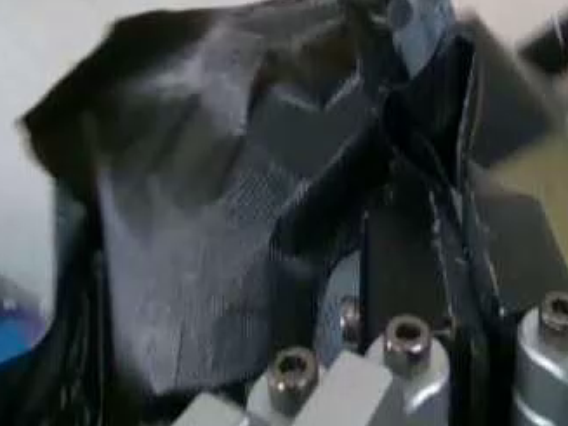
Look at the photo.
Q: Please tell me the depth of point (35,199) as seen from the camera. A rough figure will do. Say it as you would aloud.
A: seventy-two centimetres
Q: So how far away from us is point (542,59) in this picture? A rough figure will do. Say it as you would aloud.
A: fifty-six centimetres
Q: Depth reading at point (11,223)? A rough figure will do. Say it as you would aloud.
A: seventy-five centimetres
